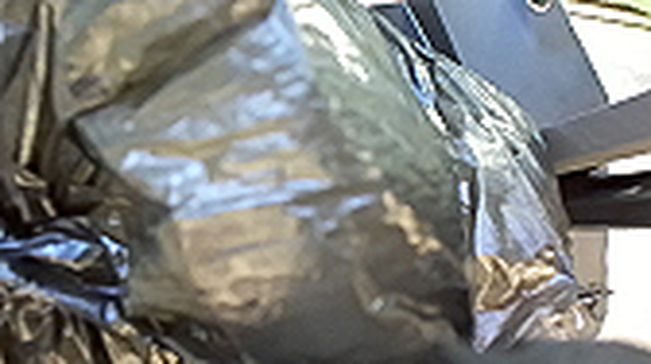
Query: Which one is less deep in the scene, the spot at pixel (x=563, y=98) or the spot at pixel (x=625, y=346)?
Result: The spot at pixel (x=625, y=346).
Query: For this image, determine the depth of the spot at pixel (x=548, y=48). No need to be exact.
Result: ~21 inches.
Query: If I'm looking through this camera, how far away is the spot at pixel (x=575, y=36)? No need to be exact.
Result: ~22 inches.
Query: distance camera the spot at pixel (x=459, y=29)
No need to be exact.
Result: ~19 inches.
